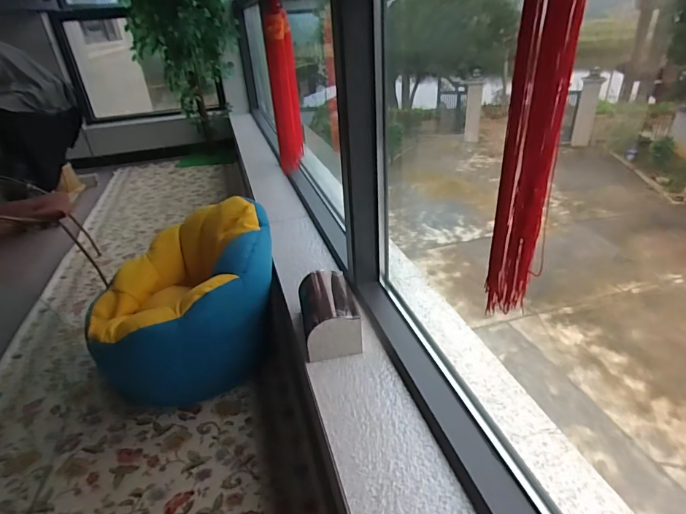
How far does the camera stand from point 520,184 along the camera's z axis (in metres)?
0.338

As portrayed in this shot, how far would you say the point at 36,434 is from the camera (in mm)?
1331

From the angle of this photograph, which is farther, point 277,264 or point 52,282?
point 52,282

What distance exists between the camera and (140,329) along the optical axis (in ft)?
3.683

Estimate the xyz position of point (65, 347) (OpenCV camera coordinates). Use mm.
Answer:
(-1137, 369, 1693)

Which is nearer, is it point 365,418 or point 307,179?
point 365,418

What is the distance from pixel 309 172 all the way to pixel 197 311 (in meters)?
0.997

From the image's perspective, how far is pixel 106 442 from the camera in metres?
1.203

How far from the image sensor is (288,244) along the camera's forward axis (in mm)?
1461

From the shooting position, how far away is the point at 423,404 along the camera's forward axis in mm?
813

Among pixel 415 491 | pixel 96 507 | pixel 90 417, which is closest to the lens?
pixel 415 491

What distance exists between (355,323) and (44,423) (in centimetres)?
114.6

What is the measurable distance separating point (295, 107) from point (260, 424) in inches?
41.89

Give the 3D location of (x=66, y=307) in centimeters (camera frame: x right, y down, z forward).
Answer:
(-124.4, 22.8, 186.2)

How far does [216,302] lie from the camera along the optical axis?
1.195 meters

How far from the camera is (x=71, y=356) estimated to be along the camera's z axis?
1591mm

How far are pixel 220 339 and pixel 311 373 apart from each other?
467 mm

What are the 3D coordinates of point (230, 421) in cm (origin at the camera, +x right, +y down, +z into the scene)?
(-33.7, 49.5, 124.4)

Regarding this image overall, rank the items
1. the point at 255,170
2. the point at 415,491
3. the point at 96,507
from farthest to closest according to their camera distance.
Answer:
the point at 255,170
the point at 96,507
the point at 415,491

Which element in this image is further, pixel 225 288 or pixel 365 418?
pixel 225 288

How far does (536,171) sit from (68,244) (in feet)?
7.600

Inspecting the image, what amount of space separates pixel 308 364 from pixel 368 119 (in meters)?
0.578

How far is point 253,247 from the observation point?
1.239m
